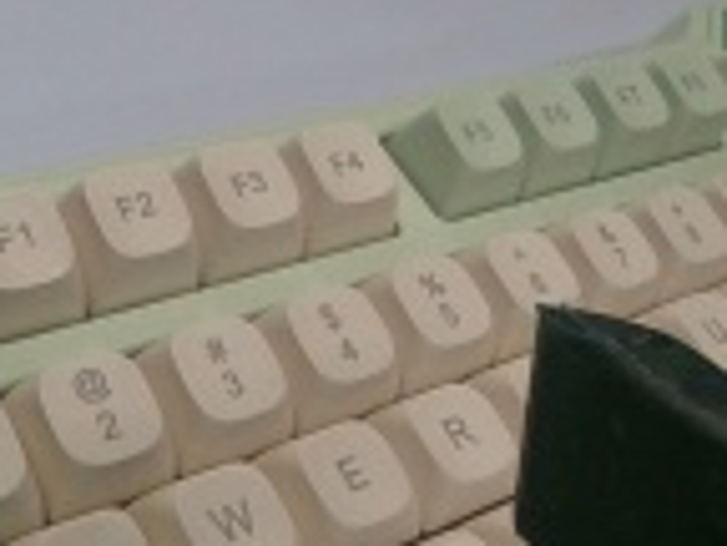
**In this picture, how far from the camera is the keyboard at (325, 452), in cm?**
14.0 cm.

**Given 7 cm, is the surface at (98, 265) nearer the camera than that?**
No.

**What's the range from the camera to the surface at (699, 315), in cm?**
18.9 cm.

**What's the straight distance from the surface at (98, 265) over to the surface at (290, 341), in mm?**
28 mm.

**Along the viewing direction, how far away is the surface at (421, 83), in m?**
0.271 m.

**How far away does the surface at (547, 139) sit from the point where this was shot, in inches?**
7.8 in.

